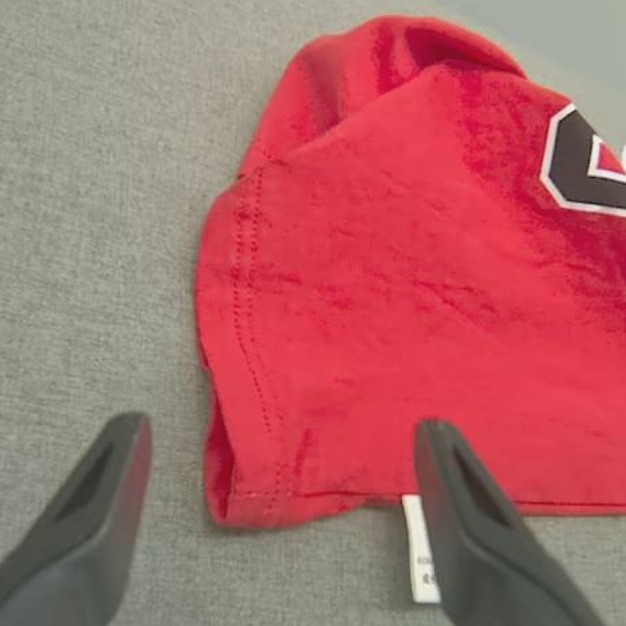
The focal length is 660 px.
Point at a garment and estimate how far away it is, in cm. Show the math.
Location: (444, 271)
Edges: (545, 513), (559, 95)
Size in pixels = √((559 - 545)² + (513 - 95)²) = 418 px
Real size ≈ 15.9 cm
Depth = focal length × real size / size in pixels = 660 × 15.9 / 418 = 25.1 cm
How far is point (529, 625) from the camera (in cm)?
7.0
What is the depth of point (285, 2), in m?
0.319
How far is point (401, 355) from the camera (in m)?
0.225
